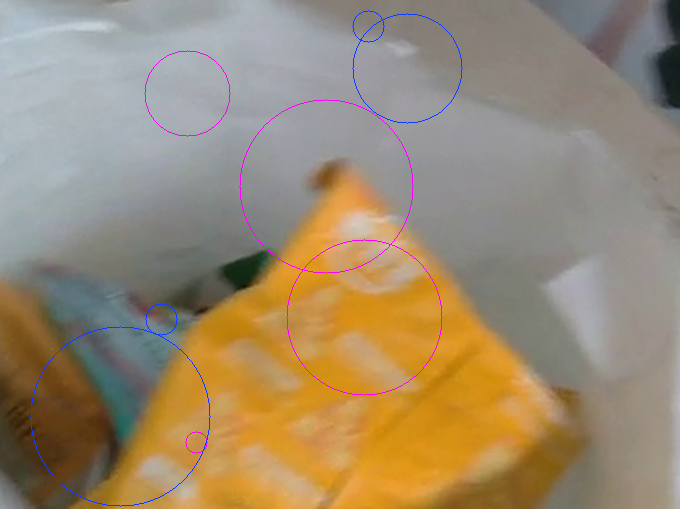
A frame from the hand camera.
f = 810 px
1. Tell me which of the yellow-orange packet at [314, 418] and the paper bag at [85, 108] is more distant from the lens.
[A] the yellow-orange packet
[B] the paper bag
[B] the paper bag
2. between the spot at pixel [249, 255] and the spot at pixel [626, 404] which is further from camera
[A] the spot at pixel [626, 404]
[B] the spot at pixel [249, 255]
[B] the spot at pixel [249, 255]
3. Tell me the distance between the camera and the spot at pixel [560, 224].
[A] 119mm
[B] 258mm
[B] 258mm
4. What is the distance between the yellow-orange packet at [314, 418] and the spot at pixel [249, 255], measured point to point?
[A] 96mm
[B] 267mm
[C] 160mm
[C] 160mm
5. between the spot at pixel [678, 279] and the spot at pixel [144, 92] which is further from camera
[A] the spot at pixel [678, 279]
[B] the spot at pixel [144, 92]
[B] the spot at pixel [144, 92]
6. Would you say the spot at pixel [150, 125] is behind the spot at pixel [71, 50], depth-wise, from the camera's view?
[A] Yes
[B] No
[A] Yes
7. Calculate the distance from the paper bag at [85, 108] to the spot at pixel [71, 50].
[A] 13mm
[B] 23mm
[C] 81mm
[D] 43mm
[B] 23mm
